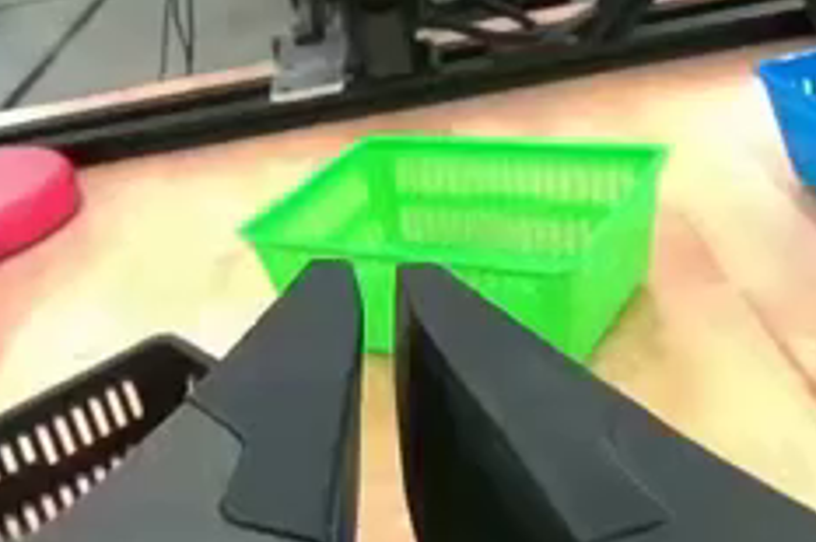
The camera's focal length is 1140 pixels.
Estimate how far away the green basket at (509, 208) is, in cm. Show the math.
True size ≈ 16.4 cm
Edge pixels: (246, 238), (649, 252)
Size in the image = √((649 − 246)² + (252 − 238)²) = 403 px
Distance from the camera = focal length × true size / size in the image = 1140 × 16.4 / 403 = 46.4 cm
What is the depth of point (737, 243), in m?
0.495
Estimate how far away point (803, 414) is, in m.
0.377
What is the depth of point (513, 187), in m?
0.511
